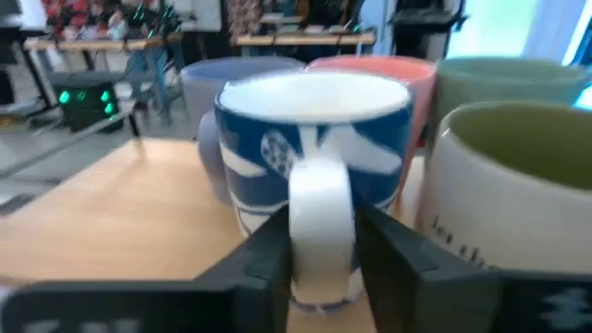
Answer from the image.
Q1. Please state the horizontal and vertical adjustment that aligns the gripper's axis with the olive-green mug at (509, 186).
A. right: 5.8 centimetres, up: 1.6 centimetres
B. left: 5.8 centimetres, up: 1.6 centimetres
A1. A.

